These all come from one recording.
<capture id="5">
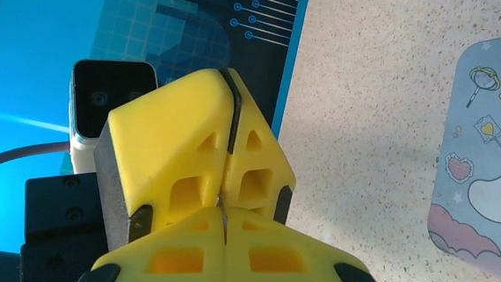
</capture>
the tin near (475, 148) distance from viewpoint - 7.7 inches
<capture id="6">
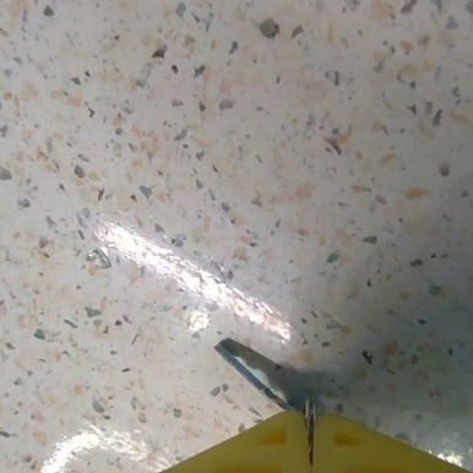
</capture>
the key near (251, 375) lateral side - Left
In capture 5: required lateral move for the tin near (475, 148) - Right
